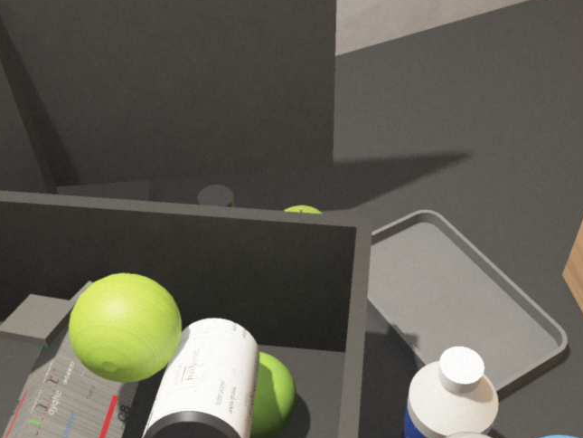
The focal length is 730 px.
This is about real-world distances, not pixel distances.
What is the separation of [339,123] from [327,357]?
0.353 meters

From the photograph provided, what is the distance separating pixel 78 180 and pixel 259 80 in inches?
8.47

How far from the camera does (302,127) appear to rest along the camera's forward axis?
0.713 m

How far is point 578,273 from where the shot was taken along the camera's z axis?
0.701 m

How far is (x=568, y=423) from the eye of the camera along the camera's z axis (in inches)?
24.45

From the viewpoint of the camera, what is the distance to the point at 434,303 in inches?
28.06

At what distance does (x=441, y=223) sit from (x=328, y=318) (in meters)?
0.202

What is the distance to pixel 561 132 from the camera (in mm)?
899

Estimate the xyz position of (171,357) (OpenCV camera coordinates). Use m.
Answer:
(-0.084, 0.096, 0.509)

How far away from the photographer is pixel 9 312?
2.287ft

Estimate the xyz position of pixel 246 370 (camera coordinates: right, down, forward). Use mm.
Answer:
(-31, 105, 504)

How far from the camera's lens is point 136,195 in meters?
0.822

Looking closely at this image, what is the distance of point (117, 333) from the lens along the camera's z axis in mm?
476
